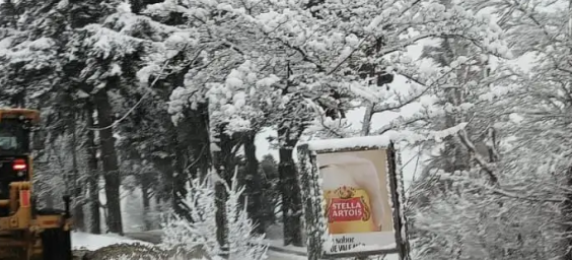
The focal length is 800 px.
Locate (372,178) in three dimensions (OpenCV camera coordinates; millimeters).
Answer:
(1166, 670, 11594)

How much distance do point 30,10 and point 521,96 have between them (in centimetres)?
2016

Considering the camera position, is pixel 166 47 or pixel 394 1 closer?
pixel 394 1

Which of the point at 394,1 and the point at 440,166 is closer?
the point at 394,1

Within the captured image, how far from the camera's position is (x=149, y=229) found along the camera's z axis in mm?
58518

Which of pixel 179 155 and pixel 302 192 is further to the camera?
pixel 179 155

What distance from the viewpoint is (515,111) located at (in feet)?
50.4

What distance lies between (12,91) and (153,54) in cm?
1183

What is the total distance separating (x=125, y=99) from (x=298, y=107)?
15383mm

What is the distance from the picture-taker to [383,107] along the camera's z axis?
14758mm

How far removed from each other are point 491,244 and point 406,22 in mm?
6891

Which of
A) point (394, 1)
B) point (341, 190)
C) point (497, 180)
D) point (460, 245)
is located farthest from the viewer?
point (460, 245)

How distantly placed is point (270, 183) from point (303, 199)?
2701cm

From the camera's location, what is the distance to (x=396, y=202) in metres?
11.5

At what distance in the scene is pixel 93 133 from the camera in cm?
3150

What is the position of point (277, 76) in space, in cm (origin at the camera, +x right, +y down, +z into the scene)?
(-19, -99, 1512)

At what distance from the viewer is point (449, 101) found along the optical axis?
16401 millimetres

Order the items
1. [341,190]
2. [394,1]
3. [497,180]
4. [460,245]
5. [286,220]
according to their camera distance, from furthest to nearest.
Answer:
[286,220], [460,245], [497,180], [394,1], [341,190]

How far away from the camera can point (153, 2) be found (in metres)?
28.2

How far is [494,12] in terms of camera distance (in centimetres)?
1510

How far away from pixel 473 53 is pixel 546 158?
2.20 m

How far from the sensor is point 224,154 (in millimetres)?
26916

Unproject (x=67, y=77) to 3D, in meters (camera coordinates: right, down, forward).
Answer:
(-7.87, -1.90, 28.14)
